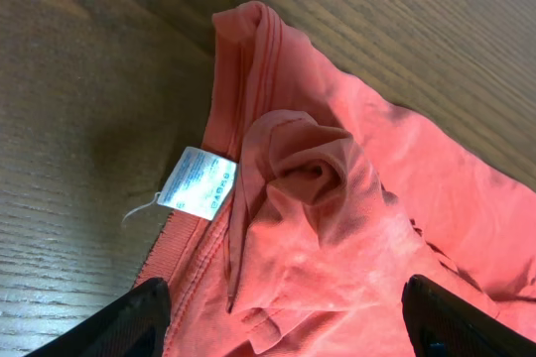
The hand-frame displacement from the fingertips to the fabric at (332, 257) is 0.9 in to the right, 1.2 in down and 2.1 in forward.
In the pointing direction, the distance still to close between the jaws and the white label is 2.8 in.
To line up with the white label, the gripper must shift left.
